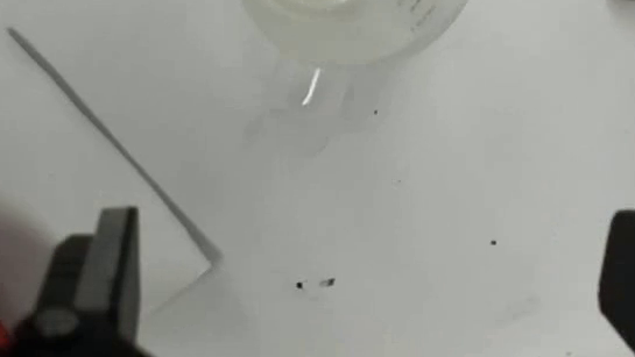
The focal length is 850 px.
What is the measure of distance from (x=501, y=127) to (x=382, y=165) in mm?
56

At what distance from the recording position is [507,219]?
16.34 inches

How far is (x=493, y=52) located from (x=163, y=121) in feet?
0.485

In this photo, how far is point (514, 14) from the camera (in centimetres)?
38.1

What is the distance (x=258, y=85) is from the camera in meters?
0.372

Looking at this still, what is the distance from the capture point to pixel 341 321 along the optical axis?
419 mm

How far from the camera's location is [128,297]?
0.133 metres

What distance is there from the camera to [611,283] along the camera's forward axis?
0.554 feet

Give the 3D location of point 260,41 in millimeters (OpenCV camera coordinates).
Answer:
(-25, -59, 366)

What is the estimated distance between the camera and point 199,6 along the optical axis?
35.6 centimetres

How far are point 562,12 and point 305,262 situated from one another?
159 millimetres

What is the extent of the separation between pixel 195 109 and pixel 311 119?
52 millimetres

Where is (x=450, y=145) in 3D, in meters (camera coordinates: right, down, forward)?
(0.059, -0.015, 0.397)

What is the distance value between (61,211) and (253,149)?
0.091 metres

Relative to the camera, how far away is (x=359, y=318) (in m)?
0.420

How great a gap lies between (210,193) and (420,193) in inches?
3.80

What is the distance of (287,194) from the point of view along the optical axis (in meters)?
0.392

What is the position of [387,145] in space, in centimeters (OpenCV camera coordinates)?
(3.1, -1.5, 39.2)
